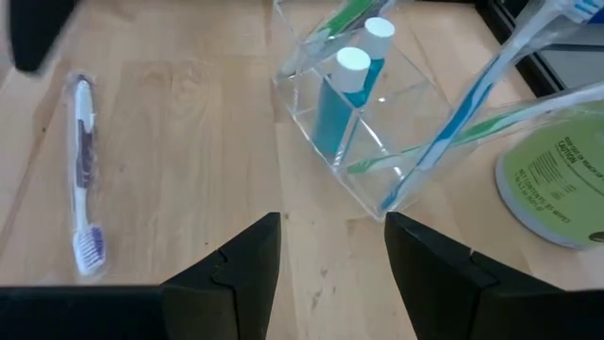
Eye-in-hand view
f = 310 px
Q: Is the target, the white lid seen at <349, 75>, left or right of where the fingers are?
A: Right
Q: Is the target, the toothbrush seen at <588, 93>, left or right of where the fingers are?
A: Right
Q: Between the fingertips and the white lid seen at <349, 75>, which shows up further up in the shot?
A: The white lid seen at <349, 75>
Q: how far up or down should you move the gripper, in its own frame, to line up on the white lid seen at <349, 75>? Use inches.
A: Up by 1.8 in
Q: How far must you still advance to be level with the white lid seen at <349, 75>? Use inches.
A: 4.2 in
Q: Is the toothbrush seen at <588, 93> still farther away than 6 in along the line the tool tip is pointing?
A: Nope
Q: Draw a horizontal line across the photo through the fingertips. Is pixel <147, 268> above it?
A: Nope
